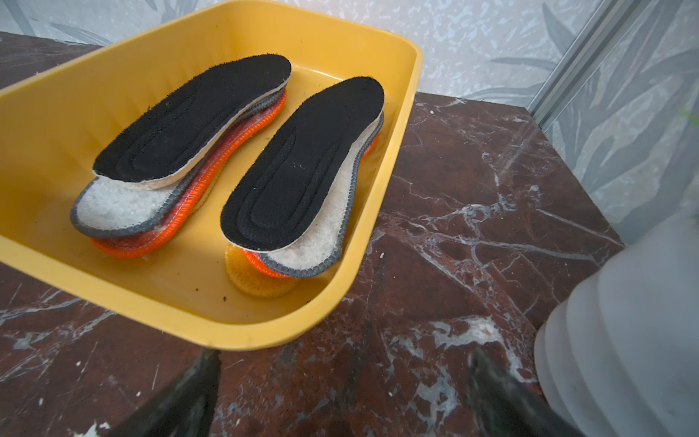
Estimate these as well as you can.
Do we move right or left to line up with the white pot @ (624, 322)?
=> Relative to the gripper, the white pot @ (624, 322) is on the right.
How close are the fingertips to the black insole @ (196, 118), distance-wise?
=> The separation between the fingertips and the black insole @ (196, 118) measures 21.9 cm.
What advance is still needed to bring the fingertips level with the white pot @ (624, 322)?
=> Depth-wise, along the approach, the white pot @ (624, 322) lies in front of the fingers by 1.6 cm.
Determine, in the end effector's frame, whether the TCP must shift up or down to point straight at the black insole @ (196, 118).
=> In the gripper frame, the vertical direction toward the black insole @ (196, 118) is up.
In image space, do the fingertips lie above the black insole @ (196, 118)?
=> No.
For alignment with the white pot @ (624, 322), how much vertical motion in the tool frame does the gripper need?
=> For the arm to point straight at the white pot @ (624, 322), its up/down shift in the gripper's own frame is 0.3 cm up.
